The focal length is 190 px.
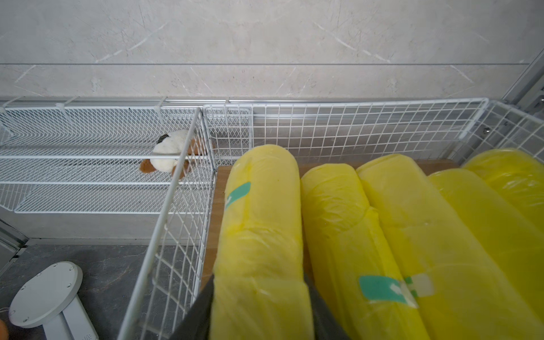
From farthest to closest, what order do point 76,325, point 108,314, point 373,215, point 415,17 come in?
point 108,314 > point 76,325 > point 415,17 > point 373,215

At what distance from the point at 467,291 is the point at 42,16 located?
0.48 meters

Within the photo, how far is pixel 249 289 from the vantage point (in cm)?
6.4

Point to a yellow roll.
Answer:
[261,212]

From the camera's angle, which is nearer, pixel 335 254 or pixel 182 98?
pixel 335 254

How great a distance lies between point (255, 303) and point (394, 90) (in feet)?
1.22

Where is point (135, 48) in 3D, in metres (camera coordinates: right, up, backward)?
(-0.179, 0.162, -0.270)

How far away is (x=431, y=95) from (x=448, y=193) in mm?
260

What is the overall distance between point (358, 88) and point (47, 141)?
0.54 m

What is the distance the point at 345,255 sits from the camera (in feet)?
0.35

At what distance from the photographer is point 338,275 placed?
10.2cm

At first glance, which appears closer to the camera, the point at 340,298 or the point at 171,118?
the point at 340,298

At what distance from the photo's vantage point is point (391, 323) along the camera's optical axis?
82 millimetres

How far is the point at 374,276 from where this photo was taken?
0.311 feet

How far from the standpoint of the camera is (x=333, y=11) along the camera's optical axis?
9.67 inches

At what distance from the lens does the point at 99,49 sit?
271 millimetres

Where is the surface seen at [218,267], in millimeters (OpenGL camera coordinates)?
(-17, -36, -76)

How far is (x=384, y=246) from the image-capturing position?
110mm
